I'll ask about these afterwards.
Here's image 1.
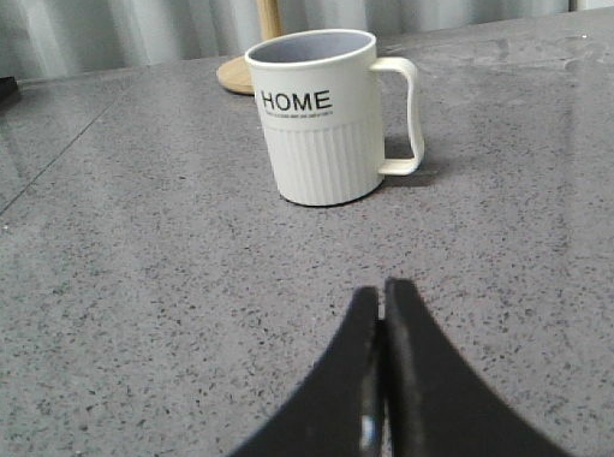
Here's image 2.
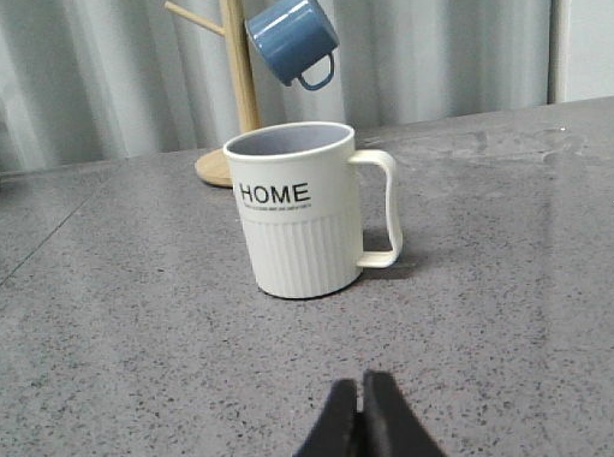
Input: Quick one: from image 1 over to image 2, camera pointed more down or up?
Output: Up
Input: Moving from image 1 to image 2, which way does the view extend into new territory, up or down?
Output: Up
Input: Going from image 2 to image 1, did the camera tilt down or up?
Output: Down
